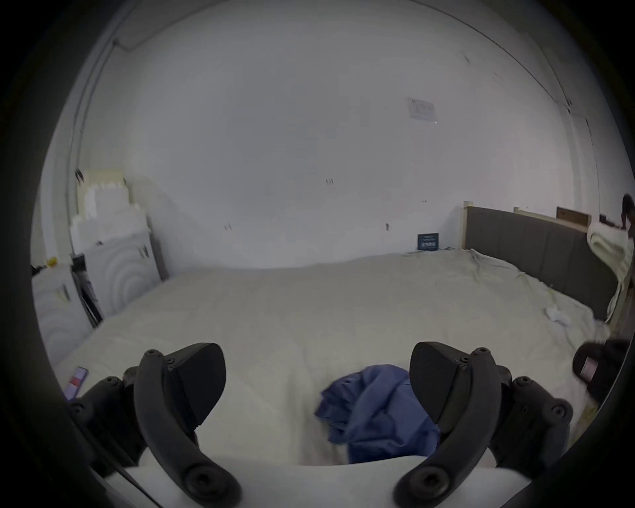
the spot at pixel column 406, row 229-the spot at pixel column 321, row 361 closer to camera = The spot at pixel column 321, row 361
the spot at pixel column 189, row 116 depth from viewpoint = 81.9cm
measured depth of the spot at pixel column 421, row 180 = 101.2cm
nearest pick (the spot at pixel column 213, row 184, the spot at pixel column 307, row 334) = The spot at pixel column 307, row 334
